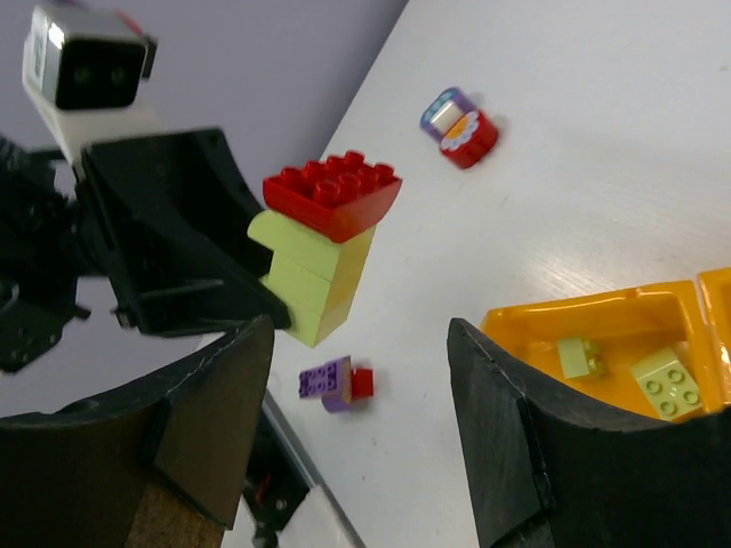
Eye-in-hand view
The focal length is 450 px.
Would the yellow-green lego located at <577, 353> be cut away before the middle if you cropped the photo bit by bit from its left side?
no
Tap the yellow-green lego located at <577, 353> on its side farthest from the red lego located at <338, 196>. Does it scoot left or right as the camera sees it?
left
